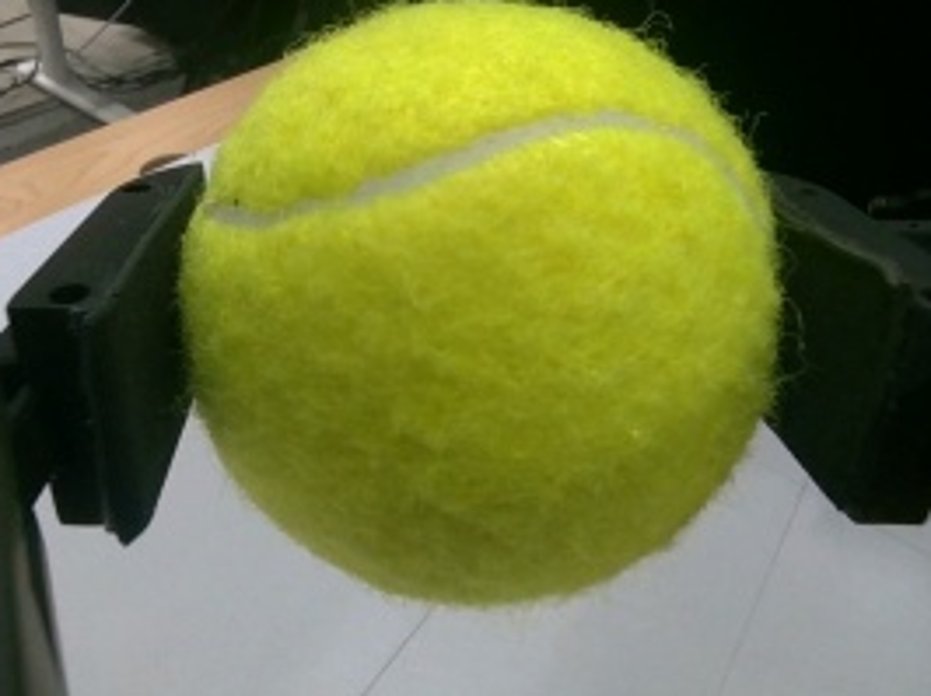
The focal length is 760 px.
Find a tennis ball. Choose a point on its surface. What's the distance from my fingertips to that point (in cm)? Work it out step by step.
Where the fingertips would meet: pixel (445, 250), depth: about 10.8 cm
Tennis ball: pixel (481, 288), depth: about 7.1 cm
Ahead = object depth - fingertip depth = 7.1 - 10.8 = -3.7 cm
Right of the fingertips: about 0.2 cm
Down from the fingertips: about 0.5 cm
Distance = sqrt(ahead^2 + right^2 + down^2) = sqrt((-3.7)^2 + 0.2^2 + 0.5^2) = 3.7 cm
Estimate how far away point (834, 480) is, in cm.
8.9
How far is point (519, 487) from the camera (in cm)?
7.4
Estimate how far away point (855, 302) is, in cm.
8.5
